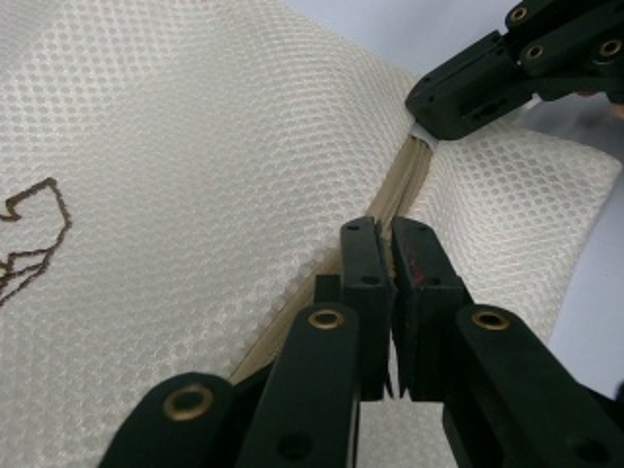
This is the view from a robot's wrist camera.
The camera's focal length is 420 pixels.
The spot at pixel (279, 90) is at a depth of 16.1 cm.
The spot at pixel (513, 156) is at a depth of 16.3 cm.
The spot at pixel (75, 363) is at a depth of 9.8 cm.
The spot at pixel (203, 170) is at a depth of 13.8 cm.
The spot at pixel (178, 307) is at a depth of 10.3 cm.
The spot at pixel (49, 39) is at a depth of 16.3 cm.
